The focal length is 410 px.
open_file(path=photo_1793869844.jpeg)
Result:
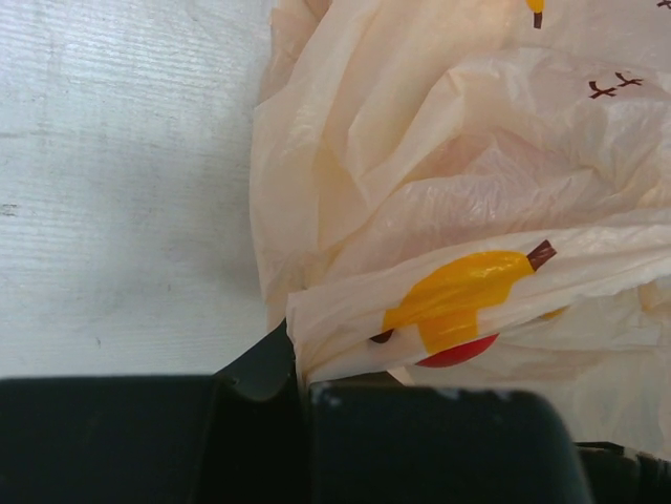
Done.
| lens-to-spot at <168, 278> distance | 23.1 cm |
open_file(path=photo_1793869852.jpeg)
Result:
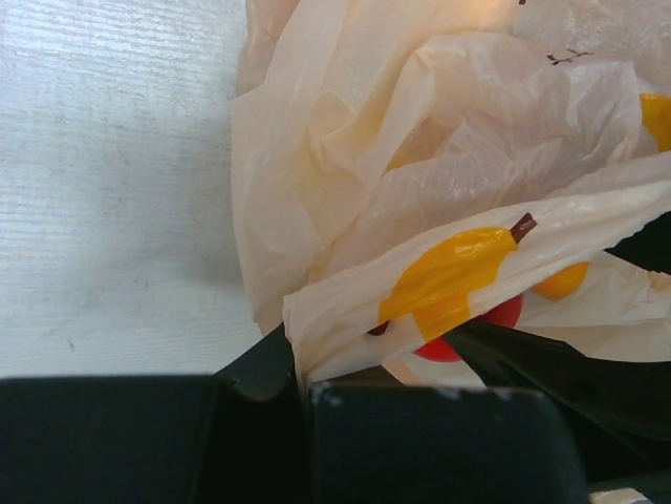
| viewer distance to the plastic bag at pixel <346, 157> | 20.9 cm |
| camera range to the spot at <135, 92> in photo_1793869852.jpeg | 18.3 cm |
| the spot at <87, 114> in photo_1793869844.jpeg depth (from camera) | 19.4 cm |
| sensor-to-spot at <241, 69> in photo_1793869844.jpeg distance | 21.3 cm |
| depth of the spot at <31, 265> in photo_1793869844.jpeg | 20.4 cm |
